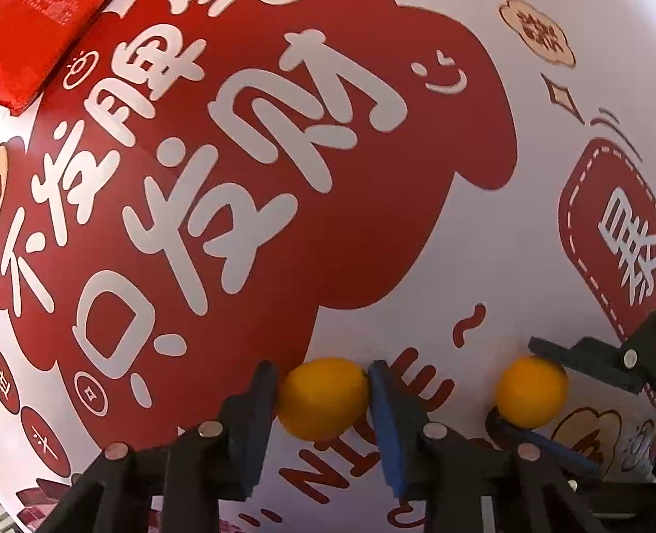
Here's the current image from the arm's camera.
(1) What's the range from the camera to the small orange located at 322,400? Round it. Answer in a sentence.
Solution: The z-distance from the camera to the small orange located at 322,400 is 10 centimeters.
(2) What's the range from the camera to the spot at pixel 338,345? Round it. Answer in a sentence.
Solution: The z-distance from the camera to the spot at pixel 338,345 is 13 centimeters.
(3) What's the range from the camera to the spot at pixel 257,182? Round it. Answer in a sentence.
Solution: The z-distance from the camera to the spot at pixel 257,182 is 13 centimeters.
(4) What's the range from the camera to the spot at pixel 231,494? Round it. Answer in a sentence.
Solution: The z-distance from the camera to the spot at pixel 231,494 is 6 centimeters.
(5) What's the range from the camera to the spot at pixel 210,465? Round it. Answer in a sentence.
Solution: The z-distance from the camera to the spot at pixel 210,465 is 6 centimeters.
